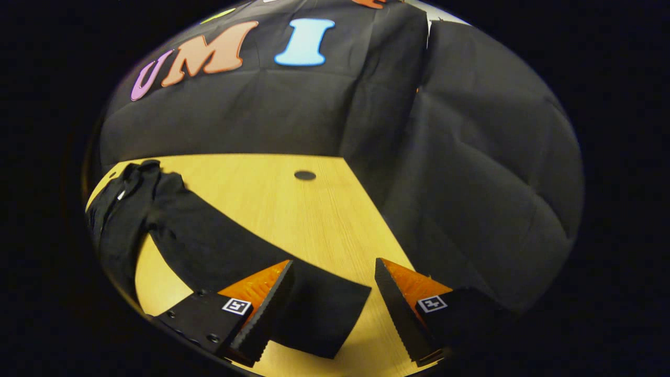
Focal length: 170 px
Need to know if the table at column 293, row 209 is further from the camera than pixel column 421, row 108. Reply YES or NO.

NO

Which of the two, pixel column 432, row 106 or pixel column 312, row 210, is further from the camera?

pixel column 432, row 106

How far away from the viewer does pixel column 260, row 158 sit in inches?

~19.0 in

